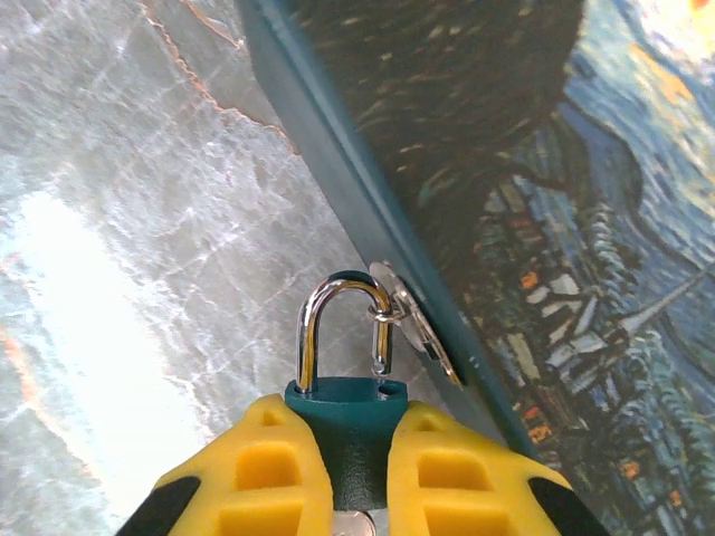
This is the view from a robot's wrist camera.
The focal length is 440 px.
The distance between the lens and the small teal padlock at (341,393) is 8.5 cm.
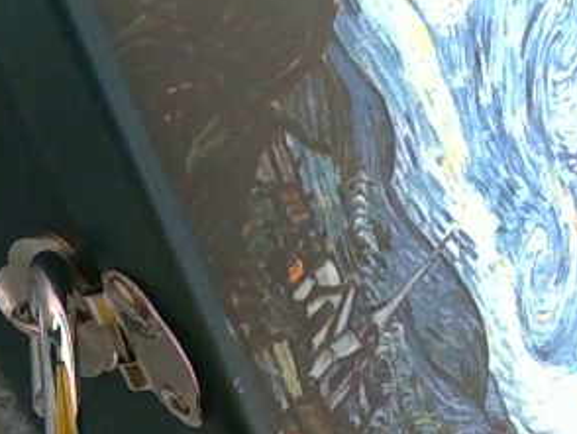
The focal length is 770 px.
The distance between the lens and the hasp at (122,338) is 9.1 cm.
